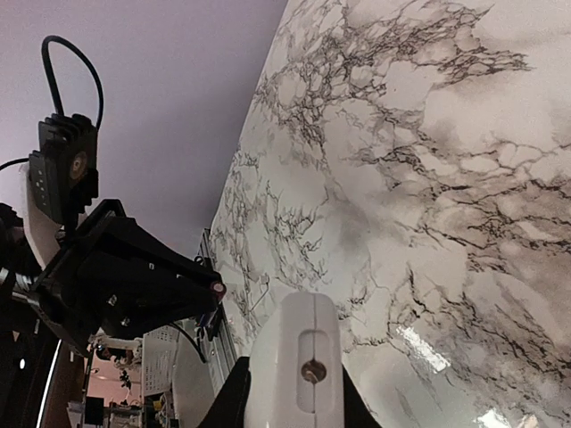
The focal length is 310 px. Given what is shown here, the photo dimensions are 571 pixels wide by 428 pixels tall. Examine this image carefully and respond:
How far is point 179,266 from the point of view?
0.548 feet

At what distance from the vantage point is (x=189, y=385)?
62.3 centimetres

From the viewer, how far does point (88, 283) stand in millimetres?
143

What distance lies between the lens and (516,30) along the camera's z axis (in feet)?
0.375

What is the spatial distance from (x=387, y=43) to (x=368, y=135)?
0.087m

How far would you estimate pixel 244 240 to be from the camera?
453mm

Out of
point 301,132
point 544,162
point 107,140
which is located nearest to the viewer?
point 544,162

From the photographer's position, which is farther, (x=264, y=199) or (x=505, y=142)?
(x=264, y=199)

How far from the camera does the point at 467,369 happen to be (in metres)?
0.116

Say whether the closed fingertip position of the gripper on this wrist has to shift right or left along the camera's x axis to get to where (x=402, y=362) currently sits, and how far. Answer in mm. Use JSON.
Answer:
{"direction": "right", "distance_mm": 70}

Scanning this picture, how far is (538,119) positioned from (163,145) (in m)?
0.659

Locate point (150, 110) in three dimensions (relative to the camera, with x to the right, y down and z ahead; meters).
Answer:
(-0.276, -0.219, 0.598)

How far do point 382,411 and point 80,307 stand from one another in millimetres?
192

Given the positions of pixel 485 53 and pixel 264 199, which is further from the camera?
pixel 264 199

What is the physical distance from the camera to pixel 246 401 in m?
0.068

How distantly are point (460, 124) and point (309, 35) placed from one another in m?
0.322

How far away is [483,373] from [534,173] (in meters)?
0.095

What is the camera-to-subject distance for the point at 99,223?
0.563 ft

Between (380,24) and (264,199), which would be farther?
(264,199)

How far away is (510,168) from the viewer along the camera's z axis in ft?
0.390

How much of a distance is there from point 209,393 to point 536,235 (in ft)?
1.779

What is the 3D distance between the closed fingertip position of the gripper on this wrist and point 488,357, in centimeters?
9.8

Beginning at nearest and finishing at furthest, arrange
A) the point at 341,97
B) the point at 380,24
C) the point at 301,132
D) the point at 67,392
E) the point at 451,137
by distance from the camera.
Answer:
the point at 451,137
the point at 380,24
the point at 341,97
the point at 301,132
the point at 67,392

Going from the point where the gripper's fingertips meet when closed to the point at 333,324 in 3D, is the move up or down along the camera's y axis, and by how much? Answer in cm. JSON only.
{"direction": "up", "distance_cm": 2.5}

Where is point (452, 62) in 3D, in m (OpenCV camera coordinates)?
(0.112, -0.095, 0.159)

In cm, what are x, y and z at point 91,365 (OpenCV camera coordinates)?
(-241.6, 198.0, 312.4)

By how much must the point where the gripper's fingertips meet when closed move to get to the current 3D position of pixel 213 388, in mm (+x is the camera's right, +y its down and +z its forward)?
(-112, 246, 359)
